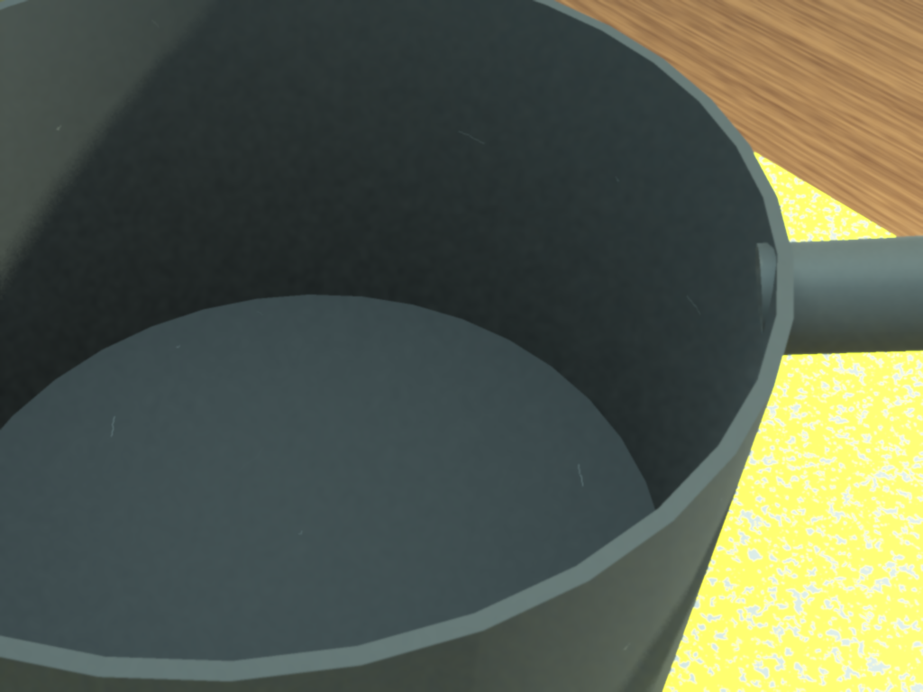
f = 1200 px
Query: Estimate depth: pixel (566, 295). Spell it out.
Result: thirteen inches
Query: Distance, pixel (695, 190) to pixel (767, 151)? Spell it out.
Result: fifty-five inches
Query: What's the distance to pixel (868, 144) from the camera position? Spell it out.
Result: sixty-four inches
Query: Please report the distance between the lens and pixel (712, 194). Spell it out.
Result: ten inches
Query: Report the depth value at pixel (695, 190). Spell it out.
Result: eleven inches
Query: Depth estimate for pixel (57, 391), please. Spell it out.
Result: thirteen inches
